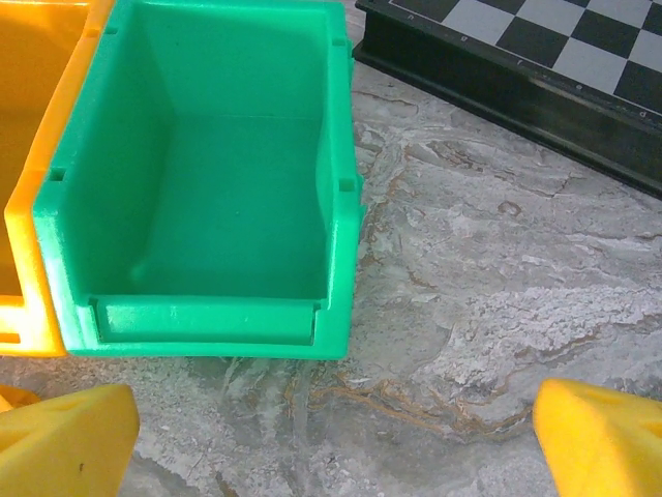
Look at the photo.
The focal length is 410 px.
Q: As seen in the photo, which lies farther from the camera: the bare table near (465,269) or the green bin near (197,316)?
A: The bare table.
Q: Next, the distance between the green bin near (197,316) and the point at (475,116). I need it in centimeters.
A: 23.8 centimeters.
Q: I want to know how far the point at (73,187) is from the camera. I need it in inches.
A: 6.1 inches.
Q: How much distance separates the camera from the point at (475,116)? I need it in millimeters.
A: 292 millimeters.
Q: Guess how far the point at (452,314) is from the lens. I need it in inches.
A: 8.7 inches.
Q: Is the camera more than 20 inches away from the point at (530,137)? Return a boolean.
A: False
